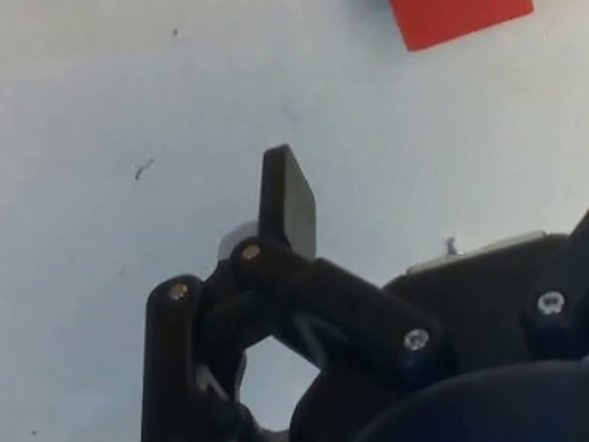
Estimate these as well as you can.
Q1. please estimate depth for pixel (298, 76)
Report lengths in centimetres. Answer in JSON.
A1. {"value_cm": 42.2}

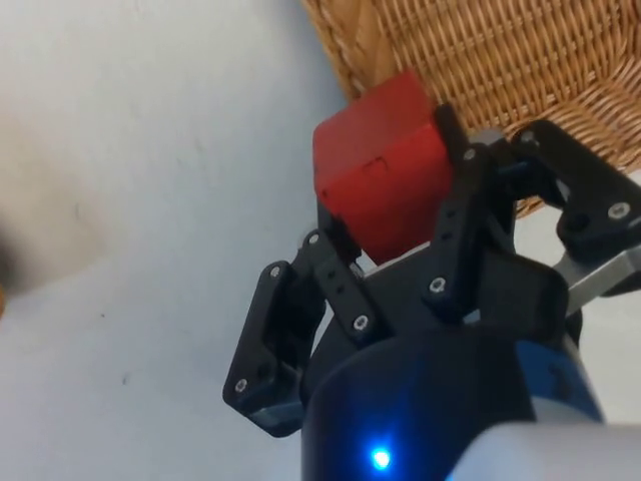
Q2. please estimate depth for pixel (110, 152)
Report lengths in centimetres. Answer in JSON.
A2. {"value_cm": 38.8}

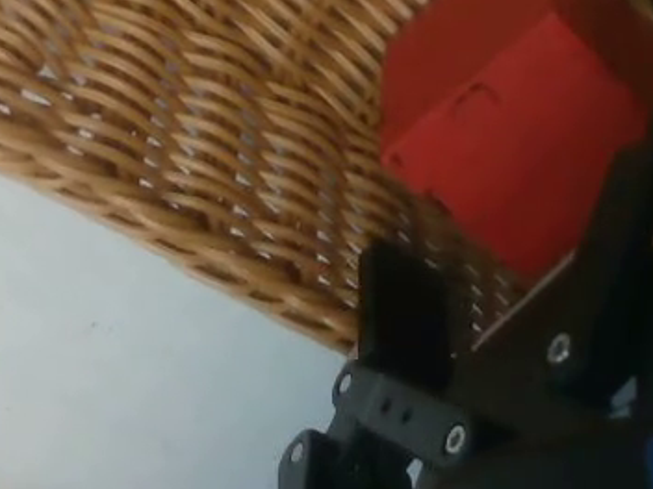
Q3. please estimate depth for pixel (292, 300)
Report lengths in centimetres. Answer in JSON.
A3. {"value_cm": 26.5}

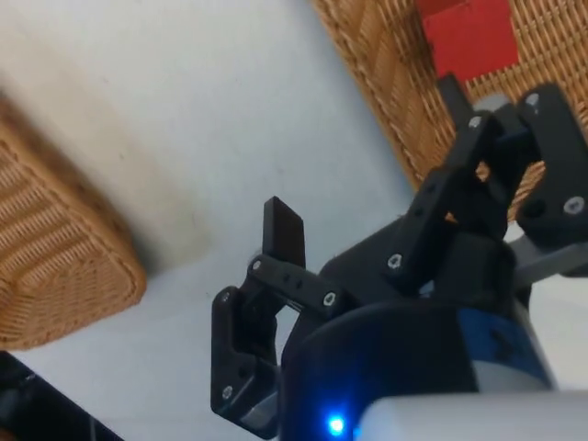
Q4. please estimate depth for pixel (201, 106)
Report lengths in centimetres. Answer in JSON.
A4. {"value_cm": 45.2}

